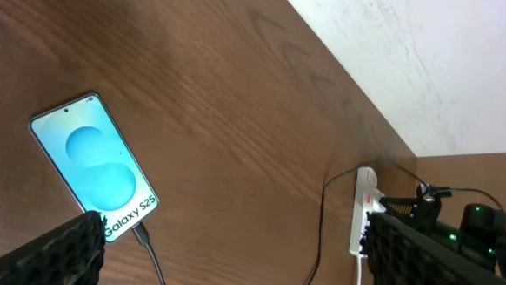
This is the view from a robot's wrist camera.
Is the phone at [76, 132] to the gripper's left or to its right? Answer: left
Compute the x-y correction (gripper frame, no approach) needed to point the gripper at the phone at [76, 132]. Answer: 154mm left; 52mm down
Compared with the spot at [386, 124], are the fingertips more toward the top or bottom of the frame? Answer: Bottom
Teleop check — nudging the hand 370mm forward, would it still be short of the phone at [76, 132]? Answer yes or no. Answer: No
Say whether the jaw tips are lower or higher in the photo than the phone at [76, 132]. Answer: Lower
